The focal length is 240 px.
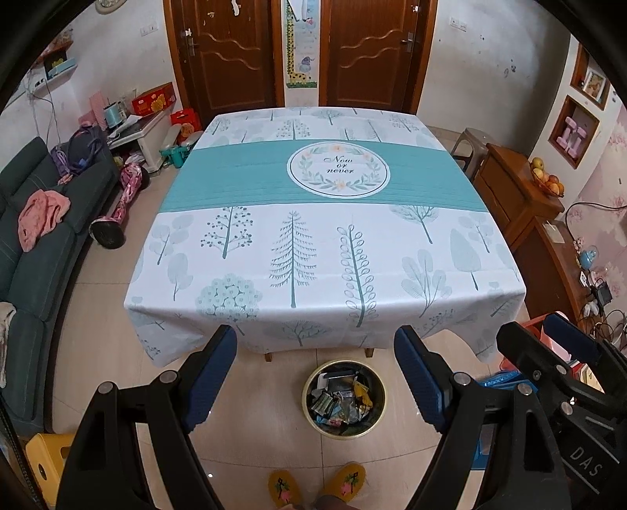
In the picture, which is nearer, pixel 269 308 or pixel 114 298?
pixel 269 308

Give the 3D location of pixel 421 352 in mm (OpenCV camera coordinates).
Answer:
(45, 36, 88)

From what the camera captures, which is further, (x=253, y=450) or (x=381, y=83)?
(x=381, y=83)

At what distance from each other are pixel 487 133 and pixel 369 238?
9.078 feet

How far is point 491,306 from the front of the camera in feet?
1.056

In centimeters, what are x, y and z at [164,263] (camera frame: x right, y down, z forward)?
(-22.6, -0.3, 31.9)

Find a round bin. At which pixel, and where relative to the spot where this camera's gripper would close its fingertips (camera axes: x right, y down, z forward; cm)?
[344,399], offset (9.8, 37.7, 52.6)

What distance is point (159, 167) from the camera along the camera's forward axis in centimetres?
153.4

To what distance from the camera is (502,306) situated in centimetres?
33.4

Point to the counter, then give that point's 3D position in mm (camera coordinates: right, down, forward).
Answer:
[325, 243], at (18, -31, 337)

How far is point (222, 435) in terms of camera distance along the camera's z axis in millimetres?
684

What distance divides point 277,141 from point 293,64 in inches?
61.99

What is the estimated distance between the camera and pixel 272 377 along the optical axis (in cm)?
82.3

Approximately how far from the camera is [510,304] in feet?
1.060

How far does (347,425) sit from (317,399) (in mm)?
129

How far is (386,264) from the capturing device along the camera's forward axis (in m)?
0.319

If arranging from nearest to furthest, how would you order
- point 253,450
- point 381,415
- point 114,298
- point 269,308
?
1. point 269,308
2. point 381,415
3. point 253,450
4. point 114,298

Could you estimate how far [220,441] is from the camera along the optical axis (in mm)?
668

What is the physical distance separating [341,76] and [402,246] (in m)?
2.086
